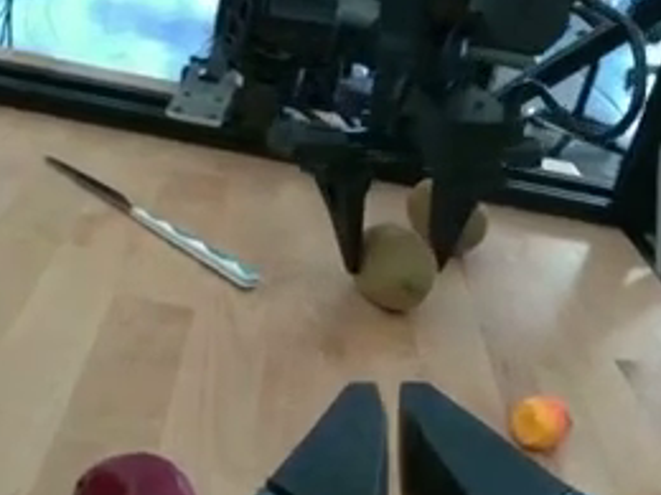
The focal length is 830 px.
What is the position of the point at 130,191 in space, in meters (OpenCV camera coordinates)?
(-0.154, -0.043, 0.633)

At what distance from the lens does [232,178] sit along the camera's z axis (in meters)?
0.698

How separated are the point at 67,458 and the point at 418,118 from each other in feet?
0.936

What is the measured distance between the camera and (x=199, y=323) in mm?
488

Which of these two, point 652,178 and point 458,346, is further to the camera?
point 652,178

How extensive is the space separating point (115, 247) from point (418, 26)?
0.243 metres

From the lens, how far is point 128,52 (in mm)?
3571

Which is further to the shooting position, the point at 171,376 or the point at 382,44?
the point at 382,44

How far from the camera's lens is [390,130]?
0.522 metres

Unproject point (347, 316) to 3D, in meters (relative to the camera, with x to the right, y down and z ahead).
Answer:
(0.010, 0.045, 0.536)

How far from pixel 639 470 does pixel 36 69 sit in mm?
645

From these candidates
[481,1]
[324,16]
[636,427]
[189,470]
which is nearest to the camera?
[189,470]

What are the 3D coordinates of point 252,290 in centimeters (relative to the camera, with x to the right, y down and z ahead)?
(-5.1, 2.8, 53.6)

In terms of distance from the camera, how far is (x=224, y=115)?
2.512 ft

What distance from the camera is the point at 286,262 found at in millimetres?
584

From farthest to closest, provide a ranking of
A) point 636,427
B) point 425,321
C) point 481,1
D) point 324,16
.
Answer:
point 324,16
point 425,321
point 636,427
point 481,1

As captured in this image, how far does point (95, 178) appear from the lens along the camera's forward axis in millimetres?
627

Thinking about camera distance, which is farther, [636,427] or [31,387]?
[636,427]

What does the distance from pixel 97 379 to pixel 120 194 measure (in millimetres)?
225

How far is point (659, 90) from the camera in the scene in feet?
2.477

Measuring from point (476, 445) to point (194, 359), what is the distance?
15.15 inches

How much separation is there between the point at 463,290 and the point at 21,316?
308 mm

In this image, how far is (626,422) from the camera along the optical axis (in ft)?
1.619
